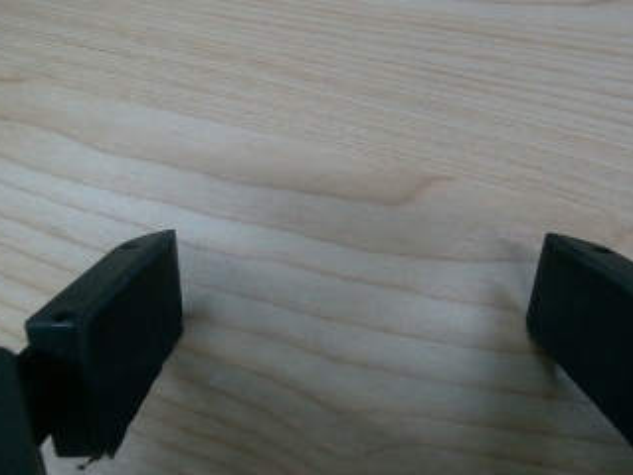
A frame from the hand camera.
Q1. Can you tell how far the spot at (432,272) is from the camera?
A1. 108 mm

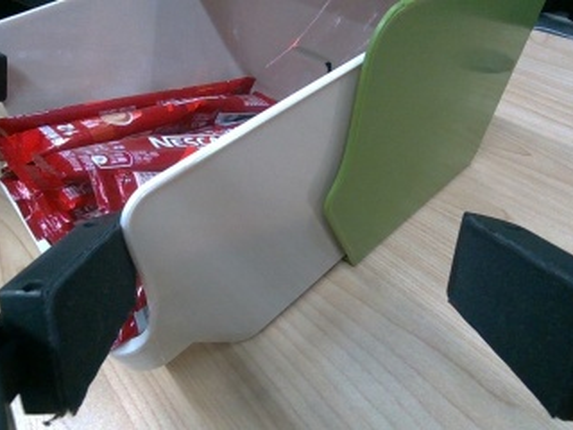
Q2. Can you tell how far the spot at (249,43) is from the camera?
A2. 219 mm

